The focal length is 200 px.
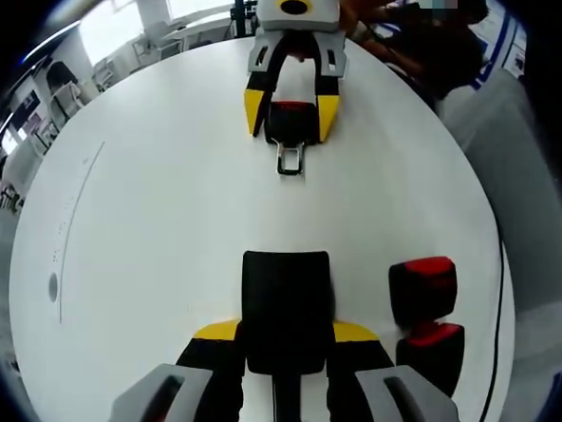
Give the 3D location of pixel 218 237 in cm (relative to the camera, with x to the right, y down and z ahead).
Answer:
(-4.8, 2.0, 14.8)

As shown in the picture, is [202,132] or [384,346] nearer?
[384,346]

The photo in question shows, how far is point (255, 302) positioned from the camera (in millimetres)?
95

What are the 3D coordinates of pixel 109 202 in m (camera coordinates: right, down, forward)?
(-0.197, -0.014, 0.169)

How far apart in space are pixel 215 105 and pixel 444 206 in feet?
0.973

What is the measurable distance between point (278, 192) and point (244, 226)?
0.130 ft

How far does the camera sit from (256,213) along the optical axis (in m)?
0.156

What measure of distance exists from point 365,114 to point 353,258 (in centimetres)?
18.2

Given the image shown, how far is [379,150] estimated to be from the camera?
18.6 cm

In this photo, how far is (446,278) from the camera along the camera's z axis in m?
0.096

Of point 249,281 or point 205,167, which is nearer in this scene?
point 249,281

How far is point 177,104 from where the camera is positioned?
0.246 m

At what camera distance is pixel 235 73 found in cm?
28.0

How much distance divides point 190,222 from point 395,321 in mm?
179

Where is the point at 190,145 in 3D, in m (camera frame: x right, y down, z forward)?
(-0.099, -0.072, 0.196)

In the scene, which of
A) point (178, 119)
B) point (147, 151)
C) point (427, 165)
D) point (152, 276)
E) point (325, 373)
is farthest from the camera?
point (178, 119)

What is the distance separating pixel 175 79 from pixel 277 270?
422 millimetres

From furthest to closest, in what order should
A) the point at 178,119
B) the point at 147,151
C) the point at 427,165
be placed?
the point at 178,119, the point at 147,151, the point at 427,165

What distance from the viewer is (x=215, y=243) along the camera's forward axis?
14.5 cm

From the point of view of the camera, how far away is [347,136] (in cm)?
19.5

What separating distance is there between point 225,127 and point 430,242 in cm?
23.7

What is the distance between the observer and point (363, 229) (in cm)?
14.7

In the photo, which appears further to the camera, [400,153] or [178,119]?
[178,119]
